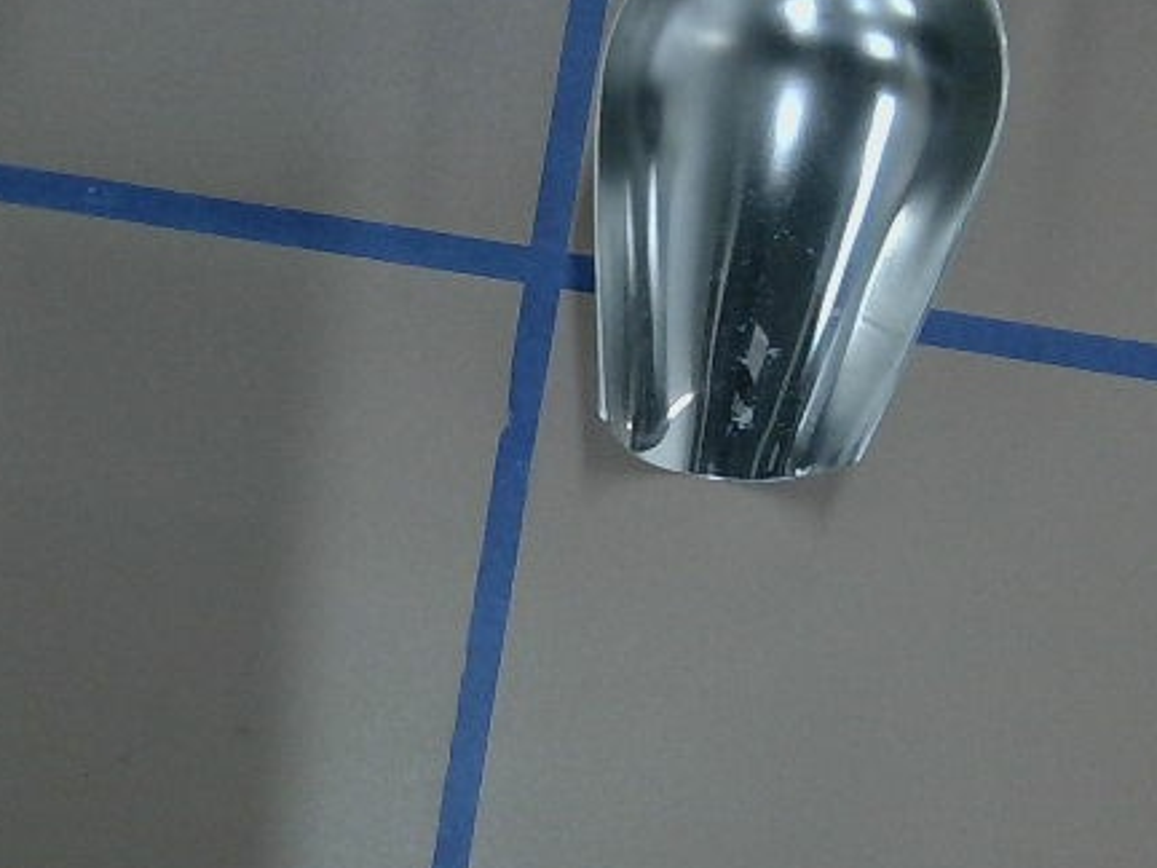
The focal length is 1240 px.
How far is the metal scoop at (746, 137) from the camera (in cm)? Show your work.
Actual span ≈ 9.4 cm
Edges: (595, 137), (997, 137)
Span in the image = 997 - 595 = 402 px
Distance = focal length · actual span / span in the image = 1240 · 9.4 / 402 = 29.0 cm
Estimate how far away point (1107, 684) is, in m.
0.34
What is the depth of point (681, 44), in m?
0.29
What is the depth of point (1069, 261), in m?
0.33
